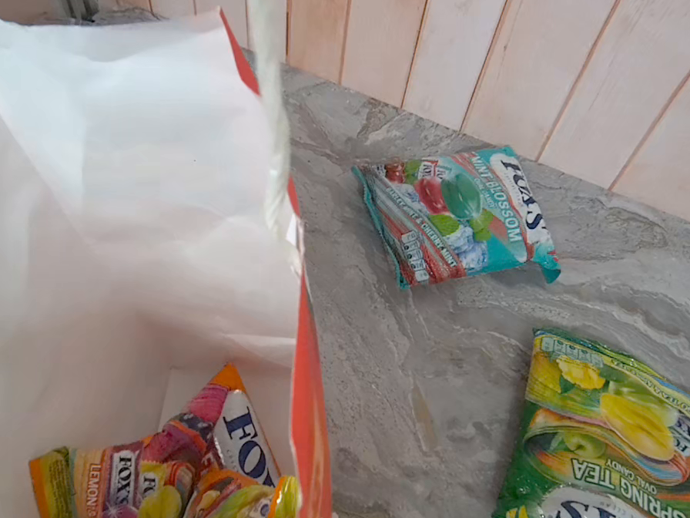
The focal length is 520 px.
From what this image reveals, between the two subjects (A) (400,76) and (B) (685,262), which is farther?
(A) (400,76)

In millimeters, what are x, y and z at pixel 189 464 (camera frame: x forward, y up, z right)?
(282, -111, -90)

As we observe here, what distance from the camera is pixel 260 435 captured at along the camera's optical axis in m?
0.32

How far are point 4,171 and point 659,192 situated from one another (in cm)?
51.2

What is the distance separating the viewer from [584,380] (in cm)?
36.7

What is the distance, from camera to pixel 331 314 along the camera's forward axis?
1.356 feet

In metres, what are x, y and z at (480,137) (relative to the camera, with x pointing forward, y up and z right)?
(0.539, 0.111, 0.131)

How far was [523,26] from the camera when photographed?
0.46m

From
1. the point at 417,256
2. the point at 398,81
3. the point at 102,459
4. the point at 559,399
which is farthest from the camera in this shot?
the point at 398,81

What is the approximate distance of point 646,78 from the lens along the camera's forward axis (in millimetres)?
442

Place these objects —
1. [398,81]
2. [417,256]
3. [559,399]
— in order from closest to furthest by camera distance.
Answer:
[559,399], [417,256], [398,81]

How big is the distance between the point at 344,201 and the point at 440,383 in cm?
18.0

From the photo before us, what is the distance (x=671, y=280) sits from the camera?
460 millimetres

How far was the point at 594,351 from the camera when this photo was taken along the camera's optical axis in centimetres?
38.7

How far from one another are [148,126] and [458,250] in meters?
0.29

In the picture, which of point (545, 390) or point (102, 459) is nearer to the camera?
point (102, 459)

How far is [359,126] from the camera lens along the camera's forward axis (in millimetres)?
536

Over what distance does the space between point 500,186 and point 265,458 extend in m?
0.28

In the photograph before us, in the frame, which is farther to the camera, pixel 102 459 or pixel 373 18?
pixel 373 18

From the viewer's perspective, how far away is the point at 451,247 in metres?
0.42

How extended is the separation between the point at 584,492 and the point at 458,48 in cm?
35.7

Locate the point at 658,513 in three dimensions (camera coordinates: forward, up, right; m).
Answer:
(0.323, -0.146, 0.188)

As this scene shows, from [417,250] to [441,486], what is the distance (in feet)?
0.55
